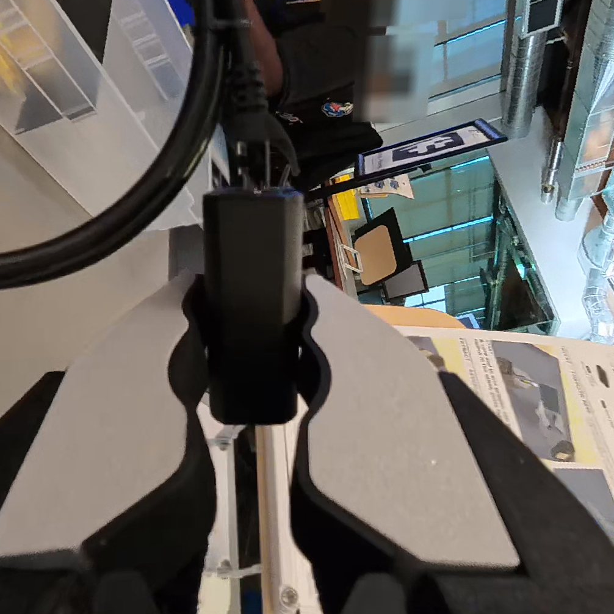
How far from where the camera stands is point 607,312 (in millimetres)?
5027

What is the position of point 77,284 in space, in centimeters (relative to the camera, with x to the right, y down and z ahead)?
(-19.6, -1.8, 39.4)

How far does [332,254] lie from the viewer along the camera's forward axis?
280.7 centimetres

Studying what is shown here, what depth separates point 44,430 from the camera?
7.5 cm

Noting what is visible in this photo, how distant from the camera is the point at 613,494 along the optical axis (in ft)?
1.584

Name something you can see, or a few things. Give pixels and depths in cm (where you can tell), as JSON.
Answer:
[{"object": "black switch", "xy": [251, 307], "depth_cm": 10.6}, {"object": "black cable", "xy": [111, 231]}]

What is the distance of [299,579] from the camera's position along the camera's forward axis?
356mm

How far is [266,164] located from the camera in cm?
11.4

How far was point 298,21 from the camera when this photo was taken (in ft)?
4.021

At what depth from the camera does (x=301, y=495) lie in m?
0.072
